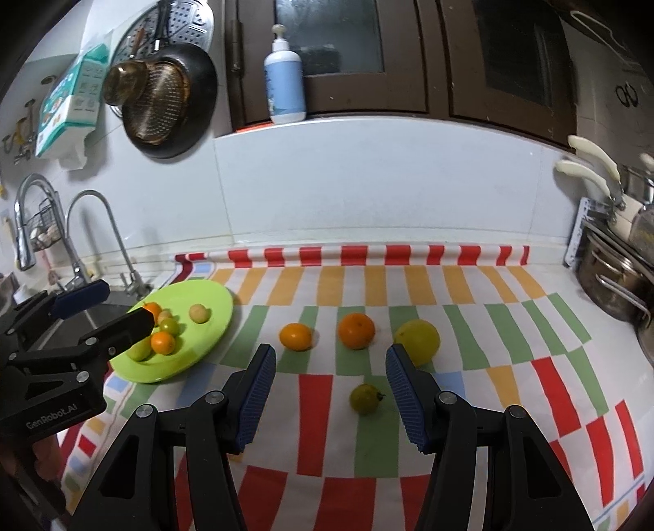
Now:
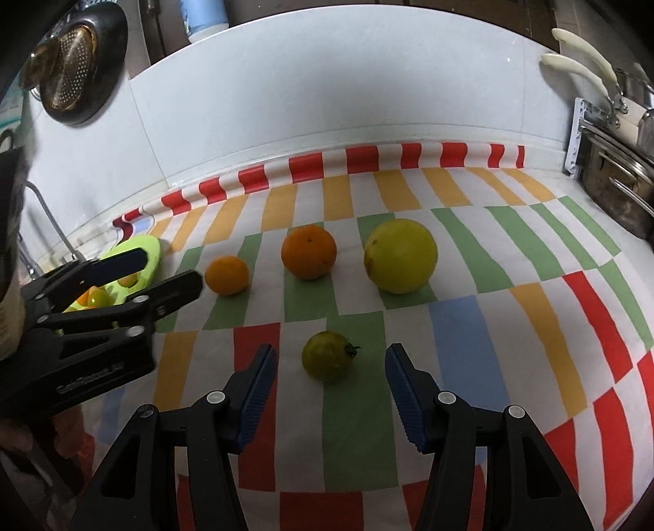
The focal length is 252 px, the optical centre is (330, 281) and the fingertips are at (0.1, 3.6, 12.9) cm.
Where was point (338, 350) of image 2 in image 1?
[372, 395]
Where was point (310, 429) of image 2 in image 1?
[348, 441]
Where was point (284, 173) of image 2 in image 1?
[335, 256]
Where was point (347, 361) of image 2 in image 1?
[377, 402]
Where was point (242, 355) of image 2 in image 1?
[305, 394]
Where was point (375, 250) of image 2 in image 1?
[401, 339]
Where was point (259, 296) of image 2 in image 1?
[318, 354]
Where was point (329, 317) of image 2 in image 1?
[365, 375]
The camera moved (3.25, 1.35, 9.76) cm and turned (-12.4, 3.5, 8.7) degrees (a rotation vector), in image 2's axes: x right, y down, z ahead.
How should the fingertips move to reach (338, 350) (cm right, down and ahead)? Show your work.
Same point in image 1: (372, 395)
Lens distortion: too large to triangulate
Estimated depth ≈ 12.7 cm
Right of the camera = (x − centre x) × depth / focal length = (338 − 330) × 12.7 / 252 = 0.4 cm
Down from the camera = (y − centre y) × depth / focal length = (350 − 281) × 12.7 / 252 = 3.5 cm
Offset = (right, down, depth) − fingertips = (0.4, 3.5, 12.7) − (0.1, 3.6, 12.9) = (0.3, -0.1, -0.2) cm
If I closed now, would that point be between the fingertips? yes
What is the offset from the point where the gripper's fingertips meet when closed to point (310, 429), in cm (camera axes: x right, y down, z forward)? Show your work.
Same point in image 1: (348, 441)
Lens distortion: too large to triangulate
Estimated depth ≈ 11.9 cm
Right of the camera ≈ -1.1 cm
Down from the camera ≈ 8.0 cm
Offset = (right, down, depth) − fingertips = (-1.1, 8.0, 11.9) − (0.1, 3.6, 12.9) = (-1.2, 4.4, -1.0) cm
If I closed now, would that point be between the fingertips? no
